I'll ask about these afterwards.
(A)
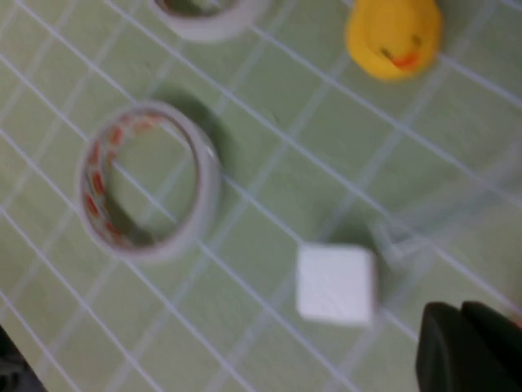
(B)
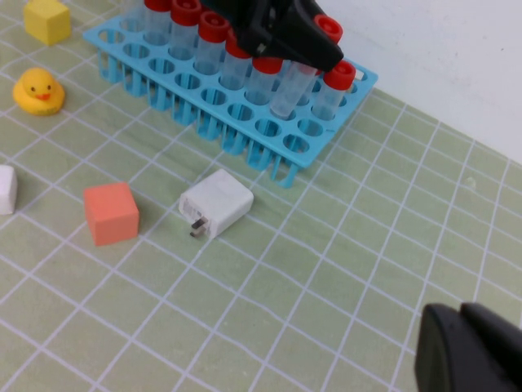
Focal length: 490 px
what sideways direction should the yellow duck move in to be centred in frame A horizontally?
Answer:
left
